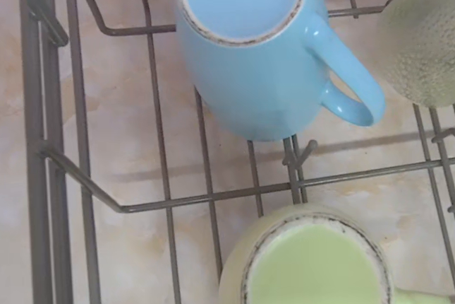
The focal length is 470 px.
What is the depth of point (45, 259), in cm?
15.5
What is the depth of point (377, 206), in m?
0.333
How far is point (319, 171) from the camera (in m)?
0.333
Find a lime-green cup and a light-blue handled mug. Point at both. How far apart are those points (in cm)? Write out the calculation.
Lime-green cup: at (310, 302), depth: about 17.6 cm
Light-blue handled mug: at (263, 49), depth: about 20.2 cm
Offset in the image plane: about 9.6 cm
Depth offset = 20.2 - 17.6 = 2.6 cm
Distance = sqrt(offset in the image plane^2 + depth offset^2) = sqrt(9.6^2 + 2.6^2) = 9.9 cm
